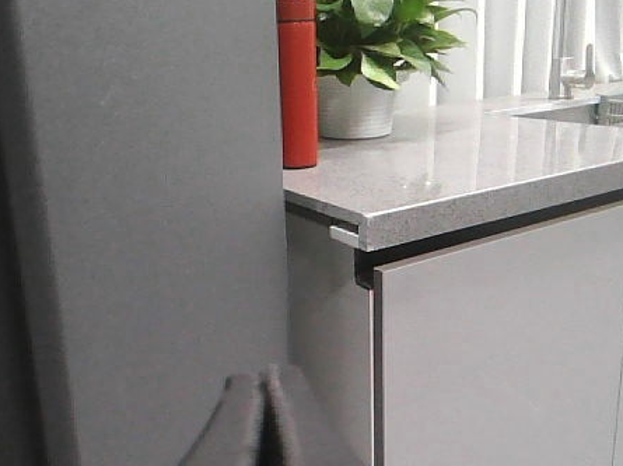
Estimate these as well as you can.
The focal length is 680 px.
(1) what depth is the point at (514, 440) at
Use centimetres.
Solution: Depth: 105.2 centimetres.
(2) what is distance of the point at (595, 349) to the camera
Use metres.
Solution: The point at (595, 349) sits about 1.110 metres away.
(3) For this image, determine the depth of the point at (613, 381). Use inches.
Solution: I'd say 45.9 inches.
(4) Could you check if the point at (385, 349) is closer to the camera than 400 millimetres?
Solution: No.
